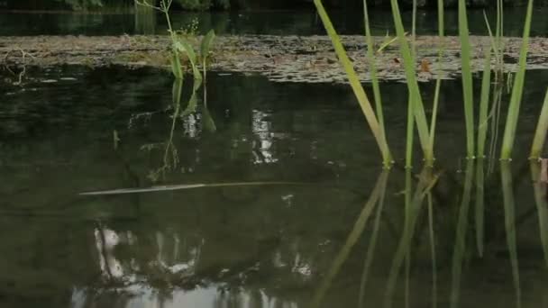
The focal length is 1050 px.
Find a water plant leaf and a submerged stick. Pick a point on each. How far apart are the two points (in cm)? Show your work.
Water plant leaf: pixel (484, 104), depth ≈ 305.6 cm
Submerged stick: pixel (187, 187), depth ≈ 297.6 cm
Gap across the image ≈ 88.9 cm
Depth gap = 305.6 - 297.6 = 8.0 cm
Straight-line distance = sqrt(gap across the image^2 + depth gap^2) = sqrt(88.9^2 + 8.0^2) = 89.3 cm
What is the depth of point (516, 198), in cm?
289.8
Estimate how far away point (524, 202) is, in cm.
286.1
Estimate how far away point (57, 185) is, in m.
3.00
